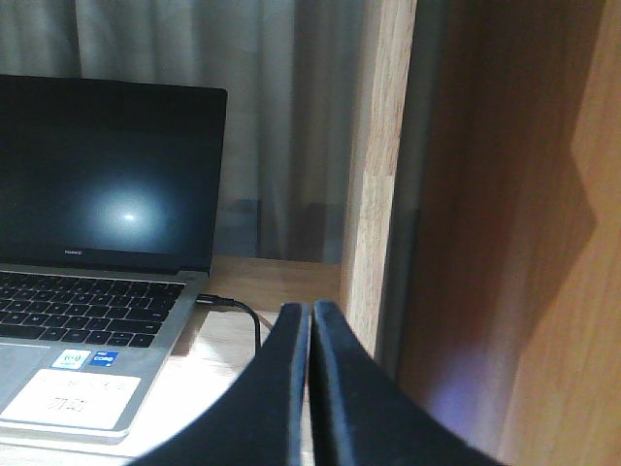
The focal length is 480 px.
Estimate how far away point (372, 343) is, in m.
0.282
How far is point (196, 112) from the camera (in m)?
0.566
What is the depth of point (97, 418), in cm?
33.9
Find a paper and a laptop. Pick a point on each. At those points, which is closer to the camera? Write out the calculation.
Paper: at (87, 400), depth: about 35.4 cm
Laptop: at (111, 162), depth: about 55.2 cm
Compare the depths: 35.4 < 55.2
Answer: paper
